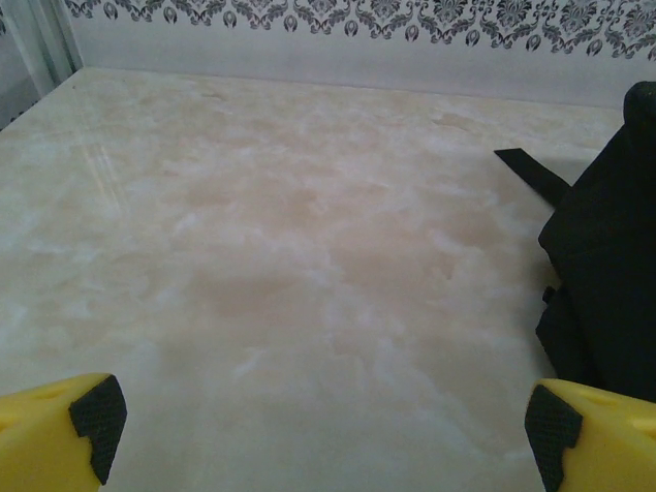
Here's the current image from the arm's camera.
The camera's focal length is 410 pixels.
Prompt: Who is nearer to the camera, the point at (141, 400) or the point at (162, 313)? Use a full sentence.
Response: Of the point at (141, 400) and the point at (162, 313), the shallower in depth is the point at (141, 400).

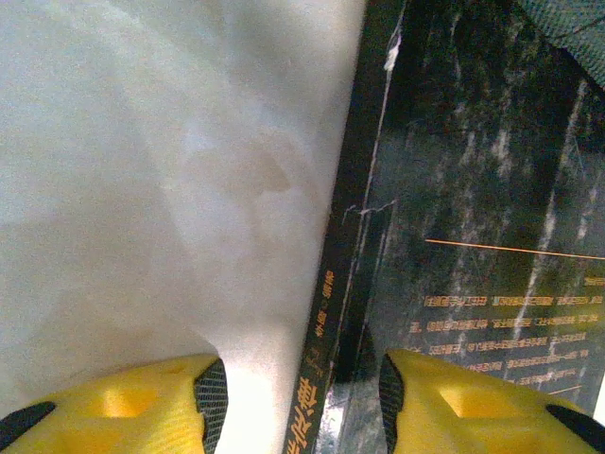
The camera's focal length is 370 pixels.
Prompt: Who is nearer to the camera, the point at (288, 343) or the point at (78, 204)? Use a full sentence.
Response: Of the point at (288, 343) and the point at (78, 204), the shallower in depth is the point at (78, 204).

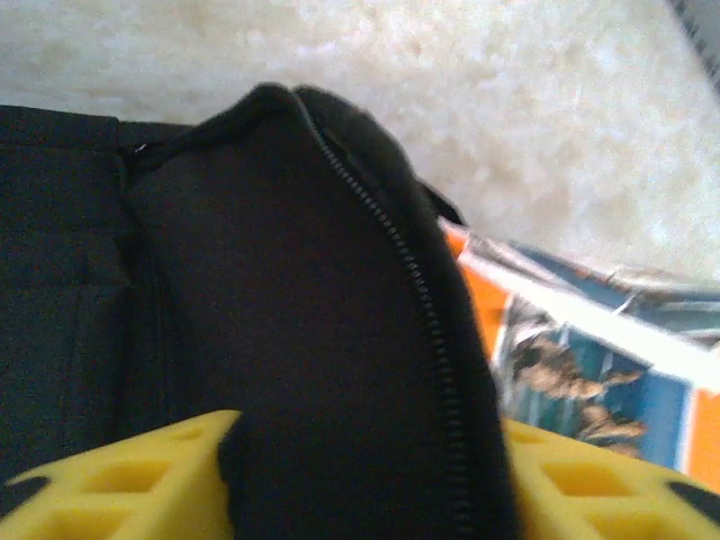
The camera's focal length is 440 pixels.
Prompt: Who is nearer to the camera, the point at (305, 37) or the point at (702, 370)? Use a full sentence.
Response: Of the point at (305, 37) and the point at (702, 370), the shallower in depth is the point at (702, 370).

